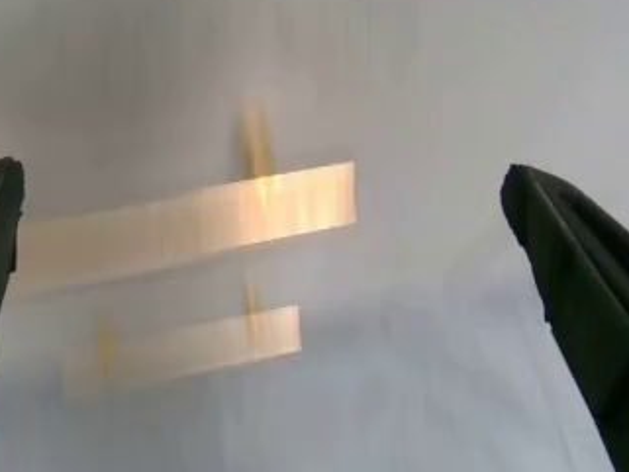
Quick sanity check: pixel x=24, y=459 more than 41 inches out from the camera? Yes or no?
No.

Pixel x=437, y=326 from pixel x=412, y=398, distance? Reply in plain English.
I get 2.8 inches.

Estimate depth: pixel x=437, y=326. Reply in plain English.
About 24.6 inches.

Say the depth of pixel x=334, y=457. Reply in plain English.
23.0 inches.

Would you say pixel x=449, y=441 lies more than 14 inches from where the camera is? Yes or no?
Yes.

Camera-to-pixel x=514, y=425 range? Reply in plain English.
23.8 inches from the camera.

